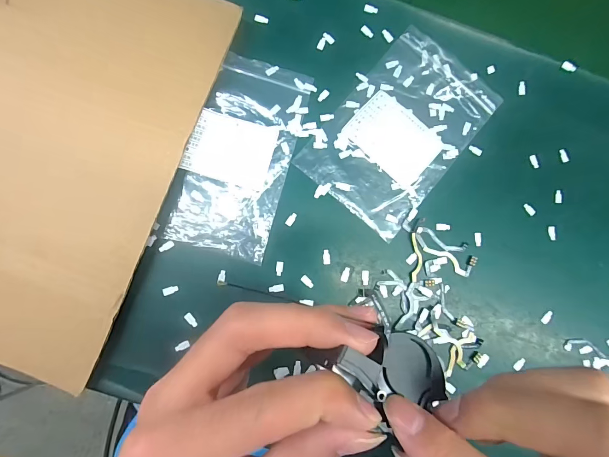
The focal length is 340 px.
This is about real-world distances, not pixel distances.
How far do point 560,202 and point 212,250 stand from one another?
28.4 cm

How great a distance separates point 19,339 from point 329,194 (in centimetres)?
23.8

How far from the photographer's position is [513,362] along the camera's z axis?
261 mm

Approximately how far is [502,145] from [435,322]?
0.513ft

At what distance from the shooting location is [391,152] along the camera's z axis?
26.9cm

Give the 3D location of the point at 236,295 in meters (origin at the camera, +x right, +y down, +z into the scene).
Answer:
(-0.051, 0.050, 0.252)

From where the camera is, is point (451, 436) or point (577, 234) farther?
point (577, 234)

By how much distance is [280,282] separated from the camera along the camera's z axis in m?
0.254

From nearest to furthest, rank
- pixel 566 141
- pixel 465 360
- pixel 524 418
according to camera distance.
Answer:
pixel 524 418, pixel 465 360, pixel 566 141

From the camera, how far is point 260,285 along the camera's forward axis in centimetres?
25.3

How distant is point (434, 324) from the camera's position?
0.256 m

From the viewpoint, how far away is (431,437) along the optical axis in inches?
4.56

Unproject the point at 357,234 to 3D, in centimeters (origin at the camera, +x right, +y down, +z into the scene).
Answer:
(4.2, 0.5, 26.2)

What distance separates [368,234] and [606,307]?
20.0 cm

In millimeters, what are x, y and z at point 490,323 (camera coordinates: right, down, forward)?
(145, 74, 262)

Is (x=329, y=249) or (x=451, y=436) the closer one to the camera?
(x=451, y=436)

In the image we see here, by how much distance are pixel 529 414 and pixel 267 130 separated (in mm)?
229

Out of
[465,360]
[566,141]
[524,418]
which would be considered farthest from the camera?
[566,141]

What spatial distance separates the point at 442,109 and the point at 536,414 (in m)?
0.234

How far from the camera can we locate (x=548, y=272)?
0.886ft

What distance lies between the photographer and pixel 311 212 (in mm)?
262

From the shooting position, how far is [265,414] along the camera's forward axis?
0.361 ft
